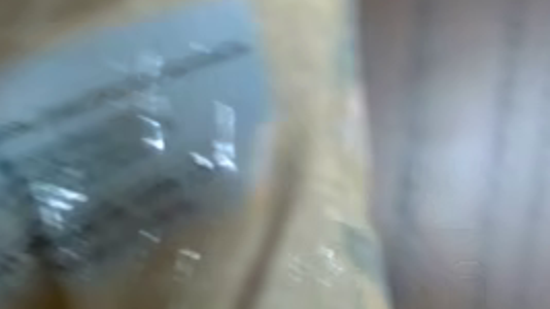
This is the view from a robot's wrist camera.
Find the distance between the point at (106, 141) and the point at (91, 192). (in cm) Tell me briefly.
Roughly 0.7 cm.
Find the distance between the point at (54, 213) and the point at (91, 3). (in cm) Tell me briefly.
Roughly 3.1 cm.
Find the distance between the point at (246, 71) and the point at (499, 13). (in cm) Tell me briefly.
Roughly 8.2 cm.
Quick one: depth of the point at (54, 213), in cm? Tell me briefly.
9.1 cm.
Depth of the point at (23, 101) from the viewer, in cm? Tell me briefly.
Roughly 8.8 cm from the viewpoint.
